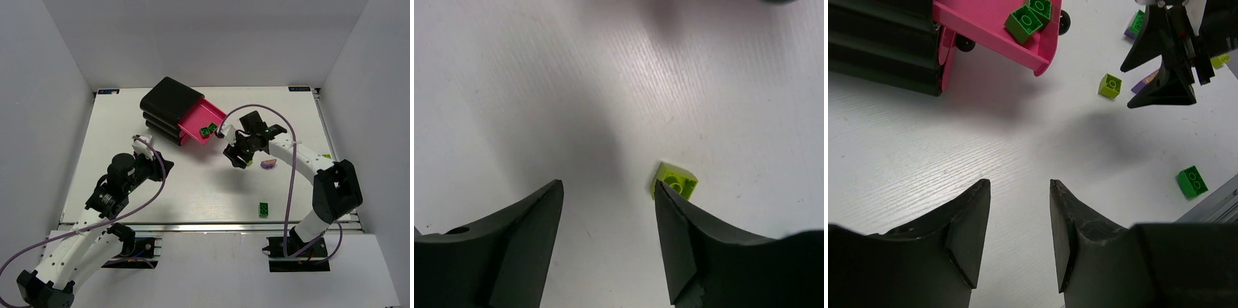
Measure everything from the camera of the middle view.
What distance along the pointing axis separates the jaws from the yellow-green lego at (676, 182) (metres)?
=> Close to 0.045m.
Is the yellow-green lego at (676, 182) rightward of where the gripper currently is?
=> Yep.
